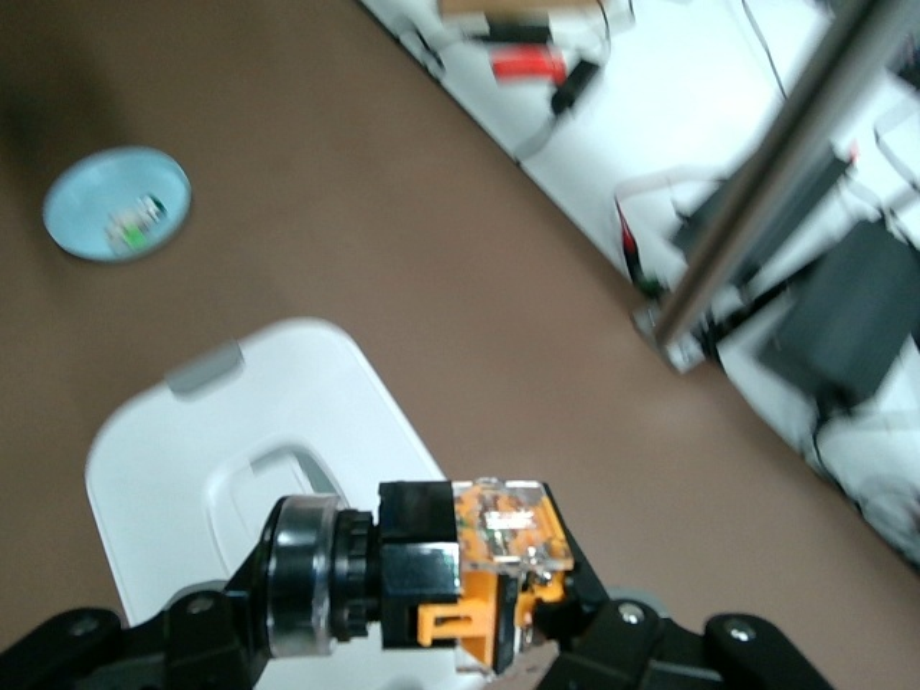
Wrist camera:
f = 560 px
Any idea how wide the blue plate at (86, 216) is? About 18.7 centimeters
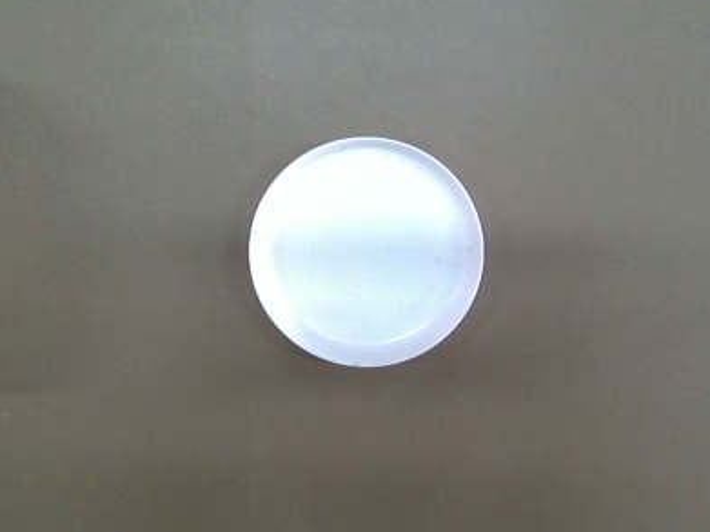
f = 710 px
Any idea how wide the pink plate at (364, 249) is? About 18.5 centimeters
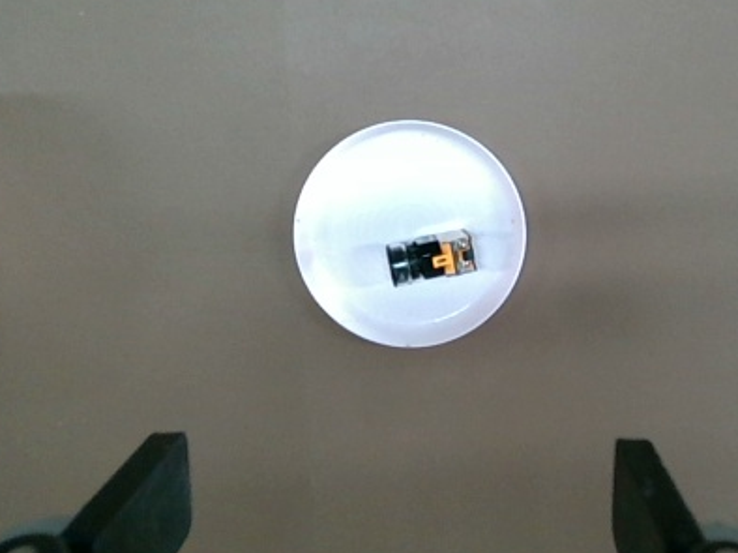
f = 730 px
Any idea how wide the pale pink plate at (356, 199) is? About 18.7 centimeters
